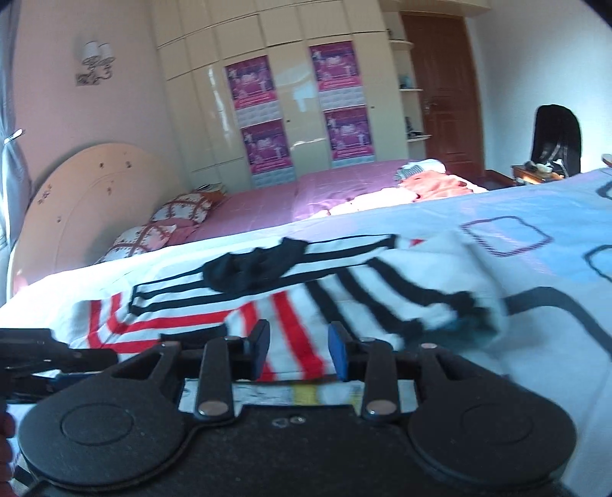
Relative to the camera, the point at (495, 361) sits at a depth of 19 centimetres.
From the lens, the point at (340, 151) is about 246 centimetres away.
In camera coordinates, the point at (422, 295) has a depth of 24 centimetres.
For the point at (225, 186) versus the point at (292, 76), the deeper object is the point at (225, 186).
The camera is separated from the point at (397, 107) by 224 centimetres.
